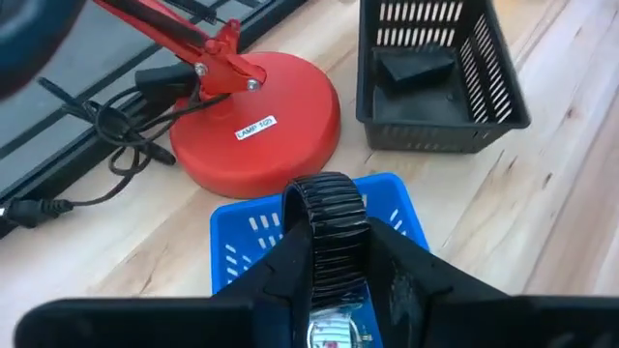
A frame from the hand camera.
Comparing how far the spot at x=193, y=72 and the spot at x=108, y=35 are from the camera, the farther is the spot at x=108, y=35.
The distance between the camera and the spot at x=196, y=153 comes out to 242 mm.
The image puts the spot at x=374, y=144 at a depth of 248 mm.
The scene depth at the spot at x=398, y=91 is 288 mm.
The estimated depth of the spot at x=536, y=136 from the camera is 258 mm.
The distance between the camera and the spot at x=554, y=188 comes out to 234 mm.
